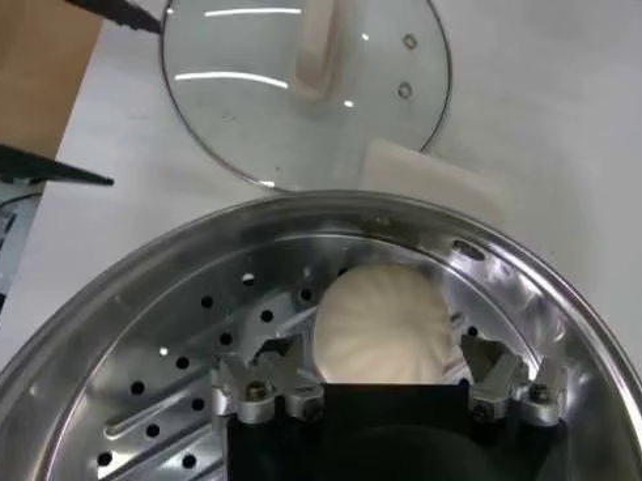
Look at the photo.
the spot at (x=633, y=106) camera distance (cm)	46.9
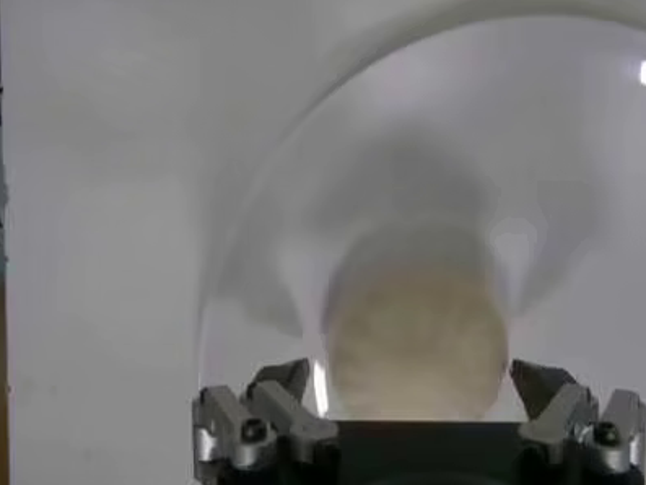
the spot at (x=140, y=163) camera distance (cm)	26.5
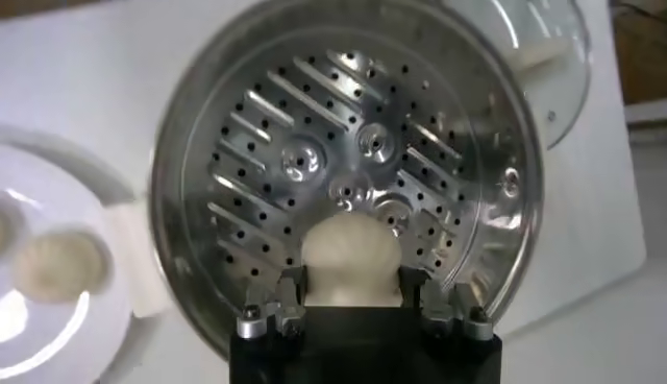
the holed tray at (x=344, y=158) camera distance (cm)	30.5
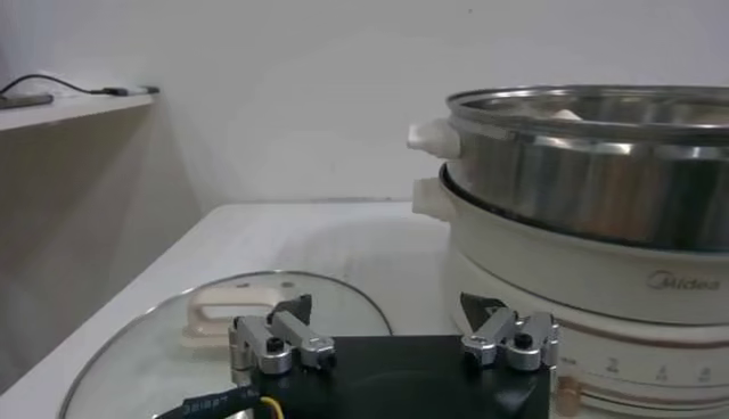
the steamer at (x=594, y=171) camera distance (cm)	22.5
